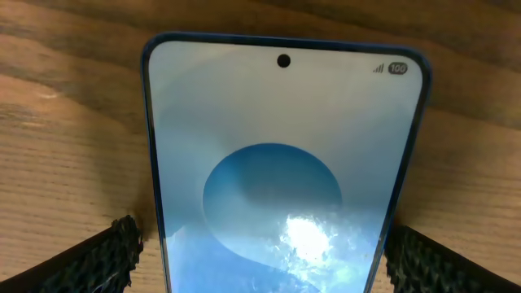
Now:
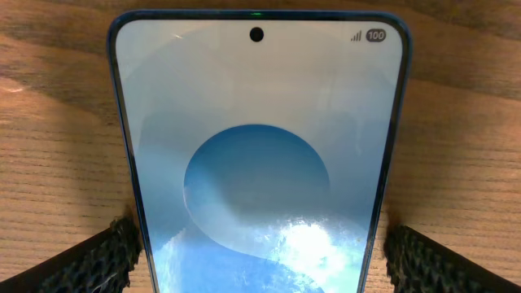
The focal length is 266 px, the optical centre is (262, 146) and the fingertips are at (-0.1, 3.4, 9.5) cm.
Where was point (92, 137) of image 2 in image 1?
[118, 144]
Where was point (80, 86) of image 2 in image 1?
[110, 96]
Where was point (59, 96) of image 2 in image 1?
[90, 104]
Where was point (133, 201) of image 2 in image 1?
[150, 204]
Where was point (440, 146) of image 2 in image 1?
[450, 171]
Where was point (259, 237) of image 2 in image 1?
[271, 247]
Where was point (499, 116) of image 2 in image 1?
[510, 147]
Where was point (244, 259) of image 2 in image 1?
[254, 266]
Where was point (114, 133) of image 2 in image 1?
[138, 142]
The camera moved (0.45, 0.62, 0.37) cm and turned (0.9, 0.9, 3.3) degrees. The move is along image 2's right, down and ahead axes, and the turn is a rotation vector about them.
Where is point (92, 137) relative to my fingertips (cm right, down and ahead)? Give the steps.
In image 1: (118, 144)
Lens distortion: small
With the camera's turn undone = (118, 144) rotated by (-0.9, -0.9, -3.3) degrees = (113, 157)
Shift in x = 113 − 92 = 21 px
Pixels from centre = 113 − 262 = -149 px
Depth = (focal length × move right − pixels from centre × move ahead) ÷ shift = (266 × 0.45 − (-149) × 0.37) ÷ 21 = (119.7 − (-55.13)) ÷ 21 = 174.83 ÷ 21 = 8.3 cm
Right of the camera = (x − centre x) × depth ÷ focal length = (92 − 262) × 8.3 ÷ 266 = -5.3 cm
Down from the camera = (y − centre y) × depth ÷ focal length = (137 − 146) × 8.3 ÷ 266 = -0.3 cm
From the fingertips = (right, down, depth) − fingertips = (-5.3, -0.3, 8.3) − (-0.1, 3.4, 9.5) = (-5.2, -3.7, -1.2) cm
Would the fingertips close on that exact spot? no
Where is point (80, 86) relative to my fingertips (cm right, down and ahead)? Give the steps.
In image 1: (110, 96)
Lens distortion: small
With the camera's turn undone = (110, 96) rotated by (-0.9, -0.9, -3.3) degrees = (102, 109)
Shift in y = 109 − 86 = 23 px
Pixels from centre = 109 − 146 = -37 px
Depth = (focal length × move down − pixels from centre × move ahead) ÷ shift = (266 × 0.62 − (-37) × 0.37) ÷ 23 = (164.92 − (-13.69)) ÷ 23 = 178.61 ÷ 23 = 7.8 cm
Right of the camera = (x − centre x) × depth ÷ focal length = (80 − 262) × 7.8 ÷ 266 = -5.3 cm
Down from the camera = (y − centre y) × depth ÷ focal length = (86 − 146) × 7.8 ÷ 266 = -1.8 cm
From the fingertips = (right, down, depth) − fingertips = (-5.3, -1.8, 7.8) − (-0.1, 3.4, 9.5) = (-5.2, -5.2, -1.7) cm
Would the fingertips close on that exact spot? no
